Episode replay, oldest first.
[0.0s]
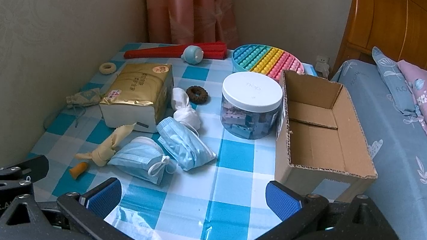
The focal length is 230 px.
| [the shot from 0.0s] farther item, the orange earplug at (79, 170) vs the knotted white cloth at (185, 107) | the knotted white cloth |
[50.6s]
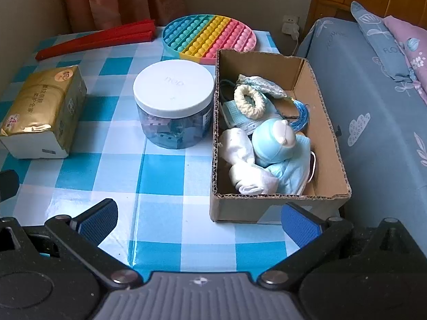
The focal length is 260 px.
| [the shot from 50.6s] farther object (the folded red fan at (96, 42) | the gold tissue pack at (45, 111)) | the folded red fan |
